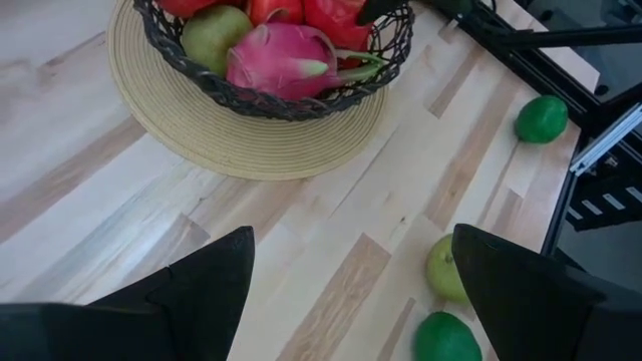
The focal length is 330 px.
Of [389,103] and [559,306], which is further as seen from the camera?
[389,103]

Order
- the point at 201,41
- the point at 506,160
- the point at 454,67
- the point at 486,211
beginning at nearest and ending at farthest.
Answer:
the point at 201,41
the point at 486,211
the point at 506,160
the point at 454,67

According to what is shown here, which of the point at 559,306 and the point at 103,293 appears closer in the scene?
the point at 559,306

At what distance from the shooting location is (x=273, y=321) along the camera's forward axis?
13.07 inches

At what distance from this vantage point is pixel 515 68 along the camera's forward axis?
1.939 feet

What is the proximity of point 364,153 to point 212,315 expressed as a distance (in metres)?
0.375

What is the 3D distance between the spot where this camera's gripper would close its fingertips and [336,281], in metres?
0.271

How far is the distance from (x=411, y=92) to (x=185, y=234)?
0.377 meters

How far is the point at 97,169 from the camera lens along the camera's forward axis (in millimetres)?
333

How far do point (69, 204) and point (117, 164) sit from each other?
0.057m

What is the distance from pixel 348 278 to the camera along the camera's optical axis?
14.59 inches

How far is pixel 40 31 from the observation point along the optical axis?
0.363m

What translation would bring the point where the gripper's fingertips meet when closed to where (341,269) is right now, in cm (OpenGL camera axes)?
(1.0, -7.8, -26.2)

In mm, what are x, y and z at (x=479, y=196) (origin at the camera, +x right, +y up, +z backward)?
(226, -18, -469)

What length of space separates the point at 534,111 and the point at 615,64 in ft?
7.104

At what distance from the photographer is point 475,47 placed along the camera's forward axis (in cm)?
58.7

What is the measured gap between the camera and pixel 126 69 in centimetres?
37.7

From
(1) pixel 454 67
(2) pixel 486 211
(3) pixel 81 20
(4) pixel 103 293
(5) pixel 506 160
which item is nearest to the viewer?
(4) pixel 103 293

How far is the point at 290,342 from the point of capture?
33.0 centimetres

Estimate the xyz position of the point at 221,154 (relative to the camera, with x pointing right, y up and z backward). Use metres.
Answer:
(-0.119, 0.033, -0.375)

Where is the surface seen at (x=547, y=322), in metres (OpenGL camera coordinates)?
(0.046, -0.028, -0.066)

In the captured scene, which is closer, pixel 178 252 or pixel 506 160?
pixel 178 252

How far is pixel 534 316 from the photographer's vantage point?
69mm

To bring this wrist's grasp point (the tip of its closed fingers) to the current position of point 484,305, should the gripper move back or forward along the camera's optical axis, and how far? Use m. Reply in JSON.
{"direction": "back", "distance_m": 0.021}

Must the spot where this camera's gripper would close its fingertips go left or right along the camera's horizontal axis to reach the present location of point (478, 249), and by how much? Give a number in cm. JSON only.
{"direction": "right", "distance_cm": 3.2}

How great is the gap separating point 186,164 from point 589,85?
769 mm

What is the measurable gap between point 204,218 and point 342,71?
232 millimetres
